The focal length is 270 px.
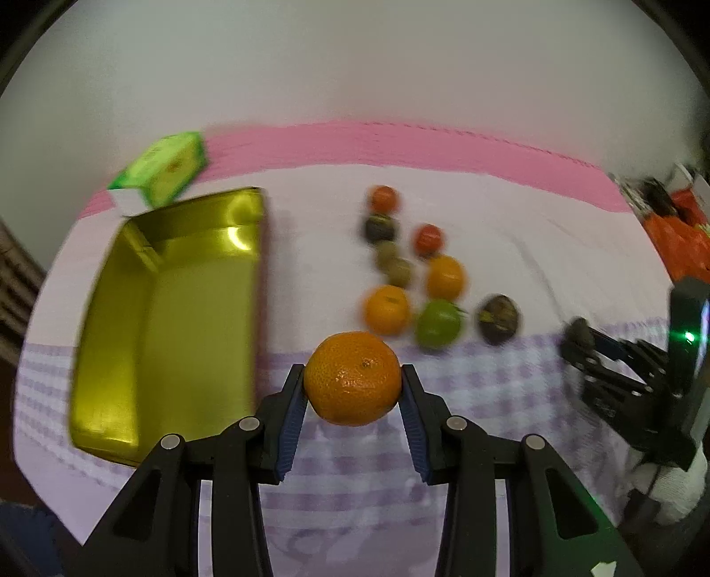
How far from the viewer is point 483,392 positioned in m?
0.189

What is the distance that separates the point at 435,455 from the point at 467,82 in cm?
51.9

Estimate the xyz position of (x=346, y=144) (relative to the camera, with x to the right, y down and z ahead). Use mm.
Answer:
(-11, -232, 357)

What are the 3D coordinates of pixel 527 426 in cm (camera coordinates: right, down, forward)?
(14.2, 10.2, 17.3)

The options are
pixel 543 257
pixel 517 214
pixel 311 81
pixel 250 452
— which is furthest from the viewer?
pixel 311 81

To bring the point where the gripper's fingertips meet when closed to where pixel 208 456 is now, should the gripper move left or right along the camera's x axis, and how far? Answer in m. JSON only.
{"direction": "left", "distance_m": 0.043}

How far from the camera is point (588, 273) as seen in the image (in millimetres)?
258

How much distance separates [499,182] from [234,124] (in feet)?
1.464

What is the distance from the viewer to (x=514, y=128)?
39.0cm

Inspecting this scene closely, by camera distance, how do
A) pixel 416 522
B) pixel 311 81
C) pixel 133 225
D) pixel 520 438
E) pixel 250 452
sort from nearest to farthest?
pixel 250 452 → pixel 416 522 → pixel 520 438 → pixel 133 225 → pixel 311 81

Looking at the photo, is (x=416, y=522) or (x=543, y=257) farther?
(x=543, y=257)

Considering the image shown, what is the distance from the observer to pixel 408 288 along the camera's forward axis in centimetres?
23.4

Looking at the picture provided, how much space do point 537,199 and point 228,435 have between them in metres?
0.448

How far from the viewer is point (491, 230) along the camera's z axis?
277 mm

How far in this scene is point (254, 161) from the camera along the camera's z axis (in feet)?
1.102

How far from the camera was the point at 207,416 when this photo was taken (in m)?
0.173

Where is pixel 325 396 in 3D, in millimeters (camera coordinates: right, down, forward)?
(-11, 36, 100)

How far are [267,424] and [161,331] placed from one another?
19.5cm

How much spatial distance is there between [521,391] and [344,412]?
0.172 metres

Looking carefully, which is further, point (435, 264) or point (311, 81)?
point (311, 81)

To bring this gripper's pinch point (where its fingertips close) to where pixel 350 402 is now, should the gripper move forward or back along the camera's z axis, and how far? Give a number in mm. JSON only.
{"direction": "back", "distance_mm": 33}

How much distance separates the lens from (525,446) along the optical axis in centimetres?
6.0

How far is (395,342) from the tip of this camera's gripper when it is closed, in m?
0.085

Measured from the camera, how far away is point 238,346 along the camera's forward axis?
0.202m

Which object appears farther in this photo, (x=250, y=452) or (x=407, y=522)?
(x=407, y=522)

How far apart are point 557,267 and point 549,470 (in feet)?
0.957

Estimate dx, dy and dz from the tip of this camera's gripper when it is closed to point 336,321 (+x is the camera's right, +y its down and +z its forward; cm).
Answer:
(-1.4, -1.9, 8.7)
